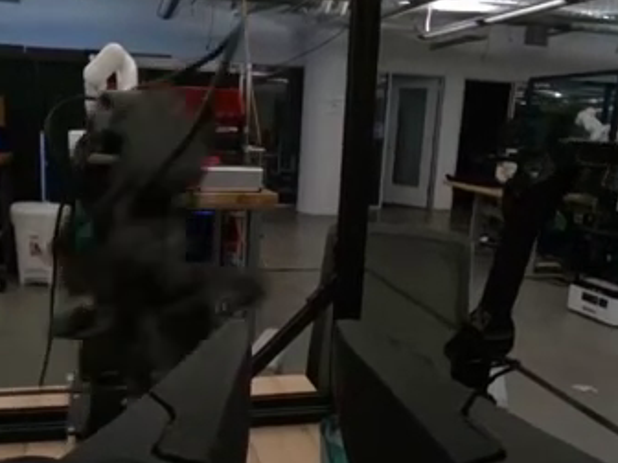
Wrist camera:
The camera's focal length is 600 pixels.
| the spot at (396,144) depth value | 5777 mm |
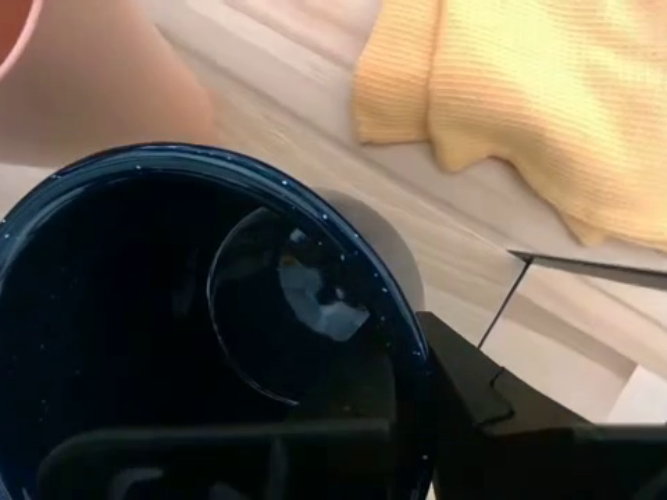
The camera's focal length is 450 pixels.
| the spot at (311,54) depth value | 267 mm |
